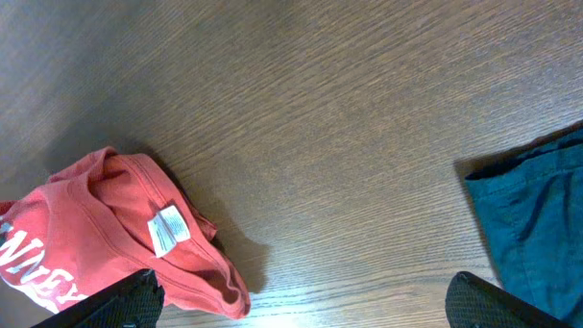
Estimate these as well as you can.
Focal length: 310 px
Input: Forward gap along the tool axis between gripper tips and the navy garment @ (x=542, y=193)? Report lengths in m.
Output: approximately 0.102 m
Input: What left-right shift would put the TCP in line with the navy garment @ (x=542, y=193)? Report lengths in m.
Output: right: 0.151 m
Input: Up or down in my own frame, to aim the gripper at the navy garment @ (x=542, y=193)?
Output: down
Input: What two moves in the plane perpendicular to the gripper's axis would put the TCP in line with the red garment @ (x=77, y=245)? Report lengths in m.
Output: left: 0.190 m / down: 0.092 m
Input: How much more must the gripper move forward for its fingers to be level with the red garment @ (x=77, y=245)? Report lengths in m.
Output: approximately 0.136 m
